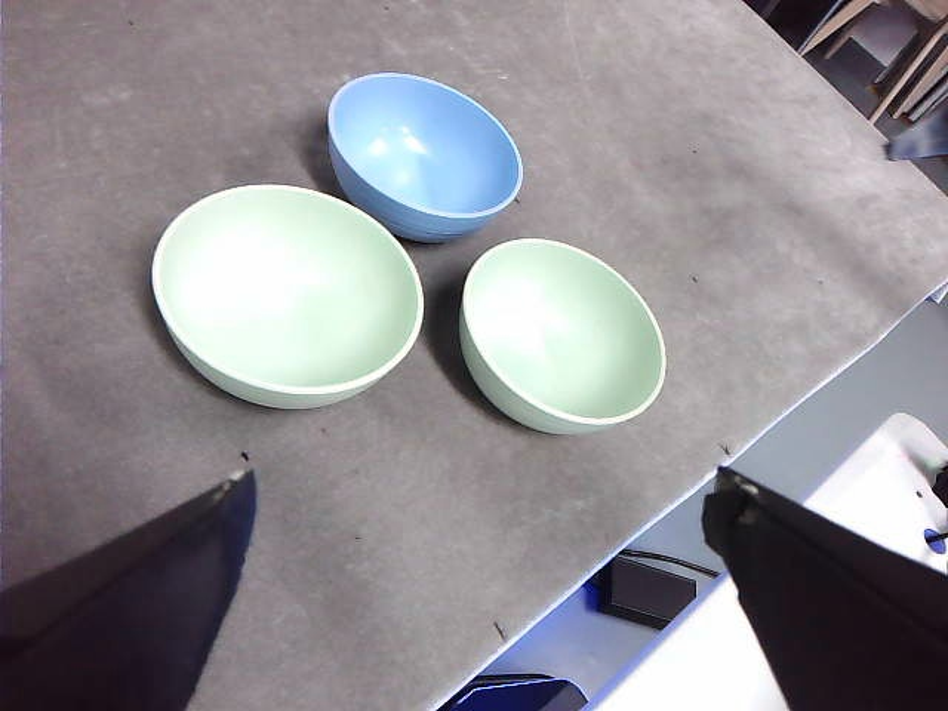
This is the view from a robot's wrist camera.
**Is the gripper currently to the right of the pale green bowl at pixel (560, 339), so that it must move left?
(A) Yes
(B) No**
B

**Along the line the hand is pointing, how far ahead of the fingertips does the pale green bowl at pixel (560, 339) lie?
(A) 34 cm
(B) 83 cm
(C) 53 cm**
A

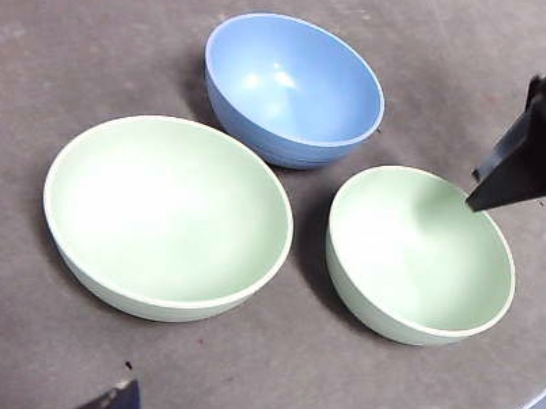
**Is the gripper currently to the right of the pale green bowl at pixel (419, 264), so that it must move left?
(A) Yes
(B) No**
B

**Along the line the hand is pointing, how far ahead of the fingertips does the pale green bowl at pixel (419, 264) lie?
(A) 13 cm
(B) 33 cm
(C) 54 cm
(D) 21 cm**
B

